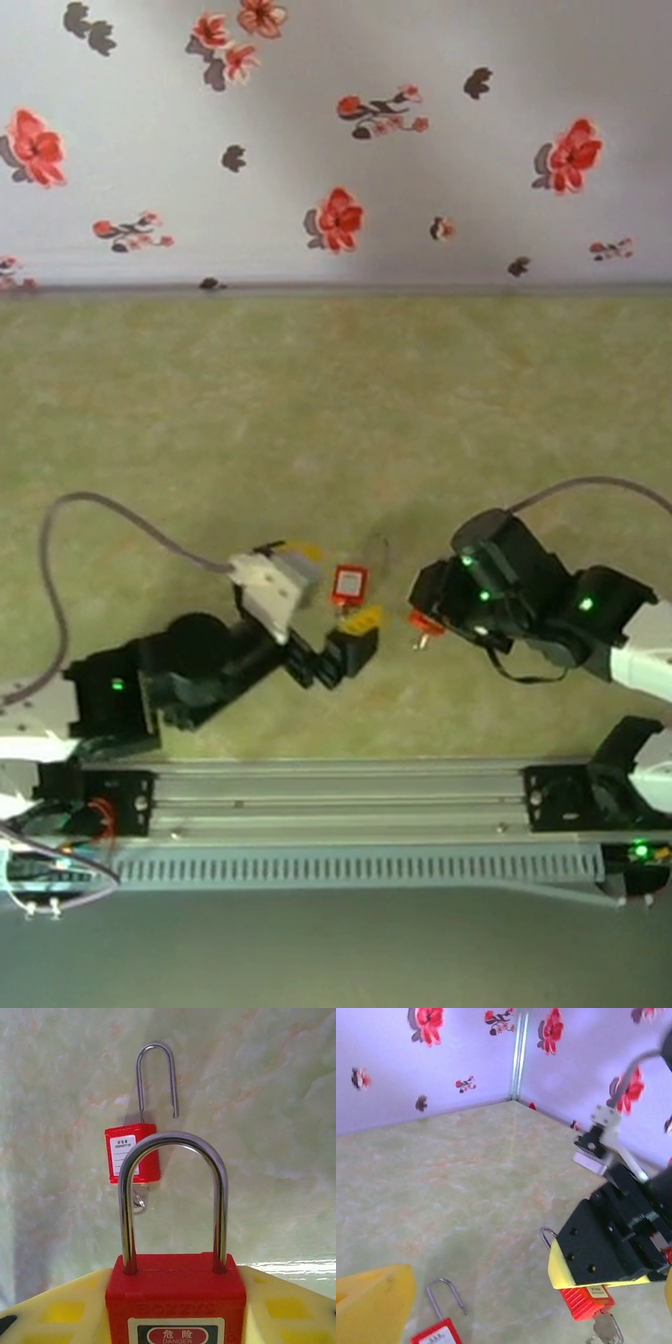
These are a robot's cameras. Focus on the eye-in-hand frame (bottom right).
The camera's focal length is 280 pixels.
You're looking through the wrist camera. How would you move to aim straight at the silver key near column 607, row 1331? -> Move 48 mm to the right and 118 mm down.
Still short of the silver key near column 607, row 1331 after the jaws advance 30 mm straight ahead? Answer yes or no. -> yes
